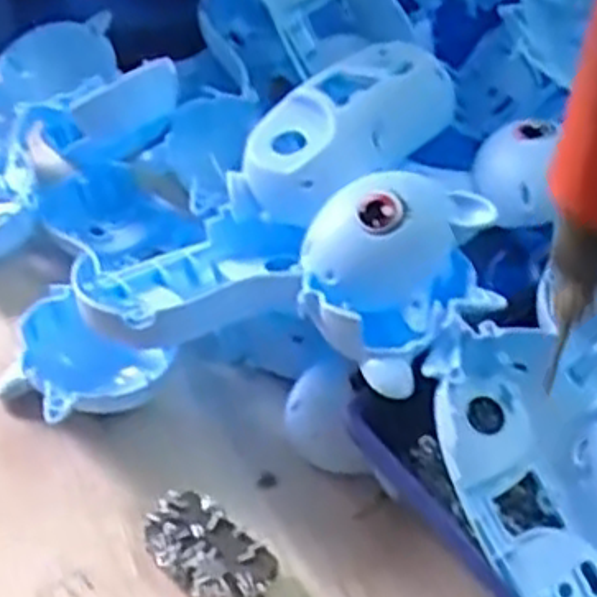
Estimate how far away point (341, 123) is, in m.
0.447
